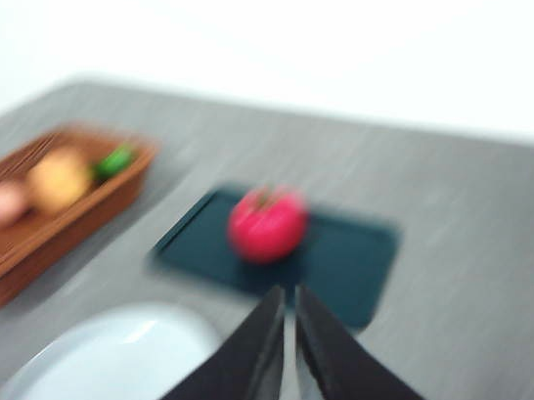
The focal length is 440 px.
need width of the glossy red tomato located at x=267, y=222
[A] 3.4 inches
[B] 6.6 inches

[A]

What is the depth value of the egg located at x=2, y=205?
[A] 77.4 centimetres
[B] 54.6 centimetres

[B]

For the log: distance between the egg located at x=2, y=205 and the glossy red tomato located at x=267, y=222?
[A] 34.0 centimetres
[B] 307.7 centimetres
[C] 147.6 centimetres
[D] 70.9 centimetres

[A]

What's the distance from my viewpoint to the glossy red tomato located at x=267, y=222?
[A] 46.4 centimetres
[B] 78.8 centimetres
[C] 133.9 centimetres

[A]

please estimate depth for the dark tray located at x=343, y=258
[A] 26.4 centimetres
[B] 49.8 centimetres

[B]

